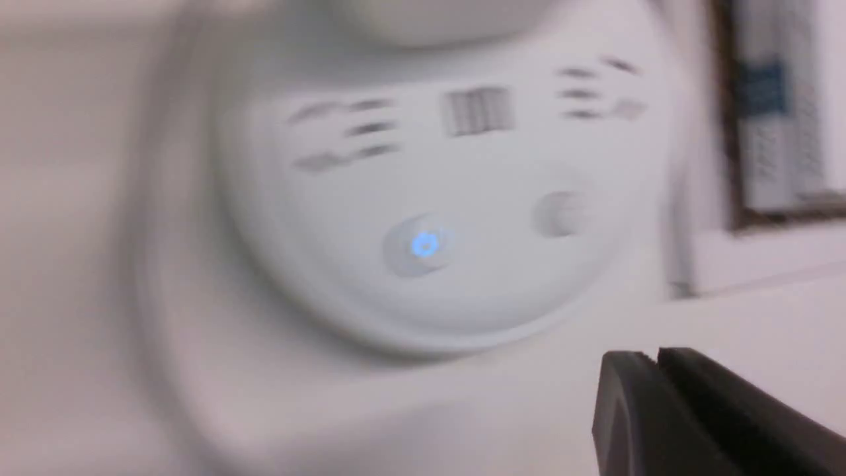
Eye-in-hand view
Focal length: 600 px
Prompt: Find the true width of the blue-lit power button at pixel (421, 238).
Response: around 0.022 m

